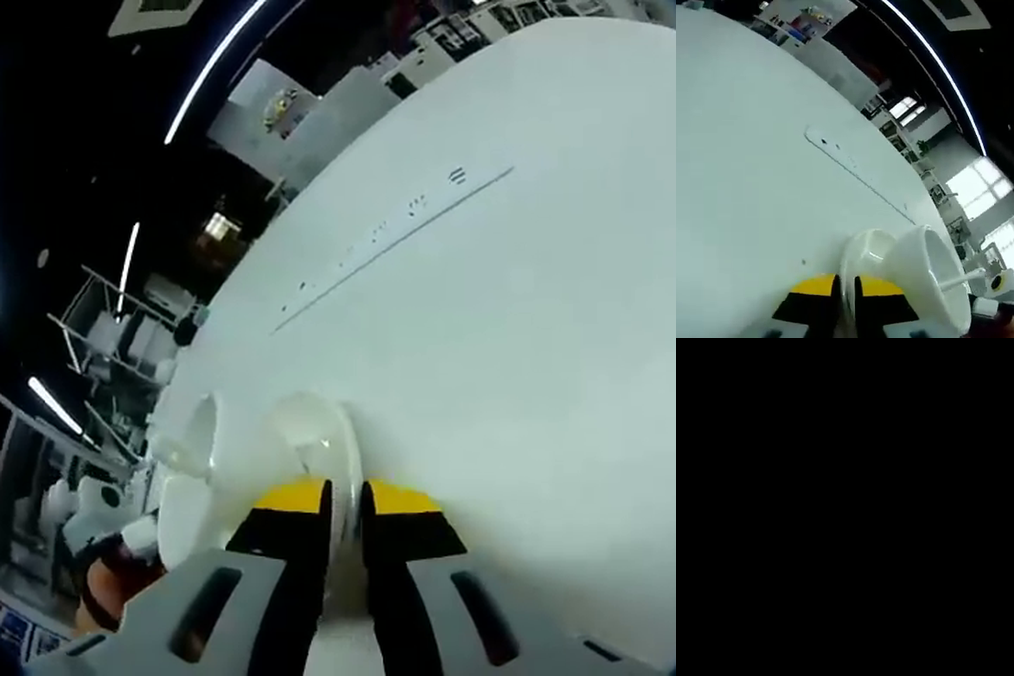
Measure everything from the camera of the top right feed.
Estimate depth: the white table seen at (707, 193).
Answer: Estimated at 9 cm.
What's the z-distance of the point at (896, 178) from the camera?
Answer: About 49 cm from the camera.
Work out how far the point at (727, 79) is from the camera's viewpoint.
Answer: Approximately 19 cm.
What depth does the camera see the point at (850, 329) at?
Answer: 9 cm from the camera.
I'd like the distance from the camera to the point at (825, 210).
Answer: Somewhere near 17 cm.
